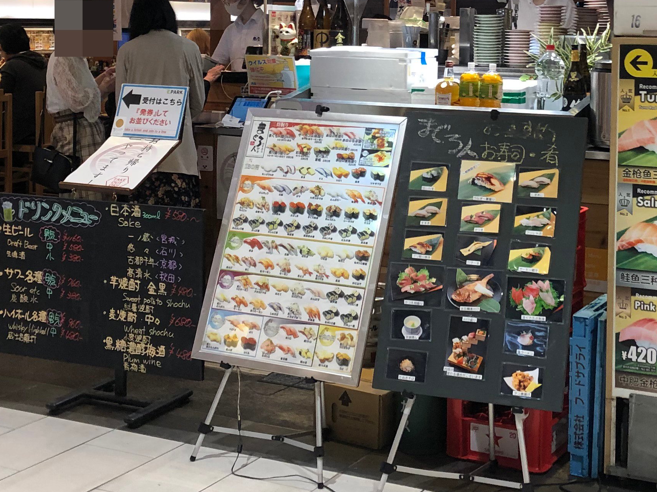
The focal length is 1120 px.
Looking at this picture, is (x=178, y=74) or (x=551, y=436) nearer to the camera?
(x=551, y=436)

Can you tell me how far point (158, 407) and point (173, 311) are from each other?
59 cm

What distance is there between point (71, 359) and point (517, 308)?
82.3 inches

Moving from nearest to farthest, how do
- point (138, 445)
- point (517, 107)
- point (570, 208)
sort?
point (570, 208)
point (138, 445)
point (517, 107)

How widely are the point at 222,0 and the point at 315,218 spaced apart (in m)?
7.53

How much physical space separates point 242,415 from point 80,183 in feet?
4.18

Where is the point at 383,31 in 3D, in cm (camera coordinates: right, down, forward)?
(38, -149, 763)

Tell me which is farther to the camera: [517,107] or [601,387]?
[517,107]

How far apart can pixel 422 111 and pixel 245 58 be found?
155 inches

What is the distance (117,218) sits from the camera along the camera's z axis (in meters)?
4.91

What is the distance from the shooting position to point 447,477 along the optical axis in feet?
14.7

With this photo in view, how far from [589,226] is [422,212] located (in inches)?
72.8

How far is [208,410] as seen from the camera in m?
5.16

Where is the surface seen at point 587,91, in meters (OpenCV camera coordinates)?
(1.44, -0.86, 6.10)

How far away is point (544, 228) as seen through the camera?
13.4 feet

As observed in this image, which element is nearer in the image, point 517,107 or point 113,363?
point 113,363

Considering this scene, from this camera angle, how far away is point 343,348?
168 inches

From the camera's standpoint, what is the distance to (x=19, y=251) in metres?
5.16

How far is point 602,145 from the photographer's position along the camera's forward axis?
5.51 m

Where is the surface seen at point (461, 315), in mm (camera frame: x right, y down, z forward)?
(495, 254, 4164)

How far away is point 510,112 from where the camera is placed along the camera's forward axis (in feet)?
13.6

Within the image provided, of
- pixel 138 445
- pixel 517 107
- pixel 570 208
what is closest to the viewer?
pixel 570 208

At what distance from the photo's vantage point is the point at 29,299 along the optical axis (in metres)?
5.15
